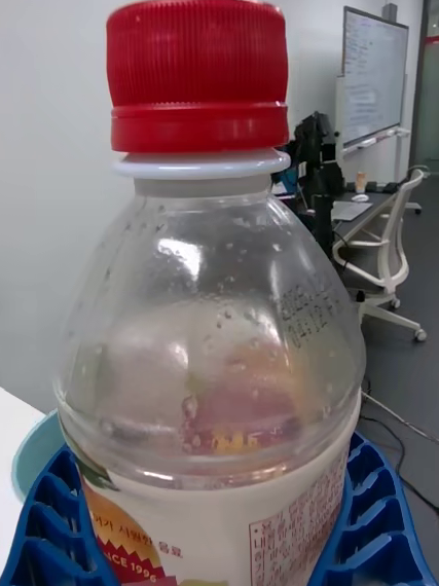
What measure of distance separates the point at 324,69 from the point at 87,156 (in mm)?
2492

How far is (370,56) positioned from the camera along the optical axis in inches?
126.50

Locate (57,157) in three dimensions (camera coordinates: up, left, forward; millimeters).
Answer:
(506, 607, 1491)

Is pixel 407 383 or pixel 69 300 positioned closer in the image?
pixel 69 300

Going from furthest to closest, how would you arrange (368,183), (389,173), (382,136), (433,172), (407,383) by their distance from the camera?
(433,172) > (389,173) > (382,136) > (368,183) > (407,383)

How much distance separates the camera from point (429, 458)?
5.170 ft

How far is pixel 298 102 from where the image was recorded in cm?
298.3

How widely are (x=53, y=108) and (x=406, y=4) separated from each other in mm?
5206

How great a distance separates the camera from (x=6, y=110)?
131.5cm

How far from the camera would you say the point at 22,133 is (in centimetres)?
136.9

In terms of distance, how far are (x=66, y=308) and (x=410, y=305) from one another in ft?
7.081

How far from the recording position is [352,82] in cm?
300.2

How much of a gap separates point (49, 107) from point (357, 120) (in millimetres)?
2582

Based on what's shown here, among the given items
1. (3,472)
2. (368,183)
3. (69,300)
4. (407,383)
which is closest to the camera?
(3,472)

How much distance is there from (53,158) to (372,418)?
5.586 ft

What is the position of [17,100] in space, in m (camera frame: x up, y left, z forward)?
(0.653, 0.681, 1.341)

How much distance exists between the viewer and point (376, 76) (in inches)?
134.42

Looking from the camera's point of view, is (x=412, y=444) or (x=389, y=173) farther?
(x=389, y=173)

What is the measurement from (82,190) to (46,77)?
411mm

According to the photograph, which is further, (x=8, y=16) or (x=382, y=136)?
(x=382, y=136)

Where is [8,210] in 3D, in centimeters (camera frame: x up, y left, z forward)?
(28.7, 73.0, 137.9)

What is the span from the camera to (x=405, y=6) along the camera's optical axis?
4781 millimetres

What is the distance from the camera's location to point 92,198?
165.1cm
